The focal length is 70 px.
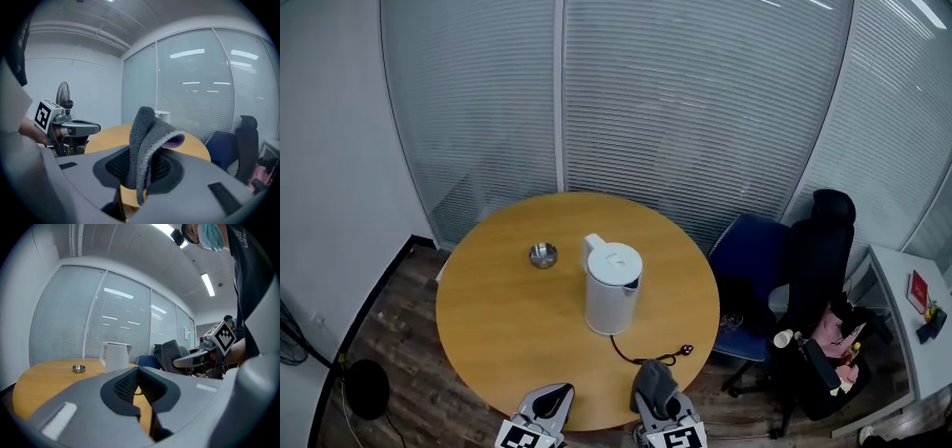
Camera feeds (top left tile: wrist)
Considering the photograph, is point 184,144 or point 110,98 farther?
point 110,98

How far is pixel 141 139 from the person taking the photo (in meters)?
0.078

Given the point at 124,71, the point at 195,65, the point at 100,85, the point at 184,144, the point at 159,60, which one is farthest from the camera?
the point at 124,71

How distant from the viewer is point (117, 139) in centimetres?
49.9

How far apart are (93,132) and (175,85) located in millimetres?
1030

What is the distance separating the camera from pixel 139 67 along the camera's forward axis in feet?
4.243

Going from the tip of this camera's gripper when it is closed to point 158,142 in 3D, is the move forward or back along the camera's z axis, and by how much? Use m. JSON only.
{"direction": "back", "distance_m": 0.045}

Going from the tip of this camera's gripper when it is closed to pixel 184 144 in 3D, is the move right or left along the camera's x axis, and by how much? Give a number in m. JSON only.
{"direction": "right", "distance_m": 0.367}

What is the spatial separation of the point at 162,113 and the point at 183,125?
2.324 ft

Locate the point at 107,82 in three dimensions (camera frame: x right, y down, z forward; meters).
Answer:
(-0.892, -0.792, 1.593)

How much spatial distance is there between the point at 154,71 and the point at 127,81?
0.797 metres

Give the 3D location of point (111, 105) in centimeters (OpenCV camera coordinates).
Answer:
(-80.2, -15.5, 173.2)

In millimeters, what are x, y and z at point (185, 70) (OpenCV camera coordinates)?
(619, -554, 722)

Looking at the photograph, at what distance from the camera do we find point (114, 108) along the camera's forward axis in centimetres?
179.3

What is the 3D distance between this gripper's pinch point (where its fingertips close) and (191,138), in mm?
724

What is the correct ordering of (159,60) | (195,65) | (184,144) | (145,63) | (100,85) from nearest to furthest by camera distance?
(184,144) < (195,65) < (159,60) < (145,63) < (100,85)

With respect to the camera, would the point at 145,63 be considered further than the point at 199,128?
Yes

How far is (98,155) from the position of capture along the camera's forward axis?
62mm

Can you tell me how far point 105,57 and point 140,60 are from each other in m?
1.110

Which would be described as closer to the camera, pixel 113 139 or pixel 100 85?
pixel 113 139

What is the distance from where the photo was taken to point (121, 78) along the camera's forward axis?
1738mm

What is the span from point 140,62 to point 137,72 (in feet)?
0.793

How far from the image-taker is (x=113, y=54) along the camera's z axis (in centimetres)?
158.7

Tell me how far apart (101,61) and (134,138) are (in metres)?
2.196

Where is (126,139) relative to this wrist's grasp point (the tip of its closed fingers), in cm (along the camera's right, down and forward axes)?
(-11.0, 18.3, 42.4)

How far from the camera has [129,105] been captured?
5.113 feet

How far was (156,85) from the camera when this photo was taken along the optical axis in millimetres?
1038
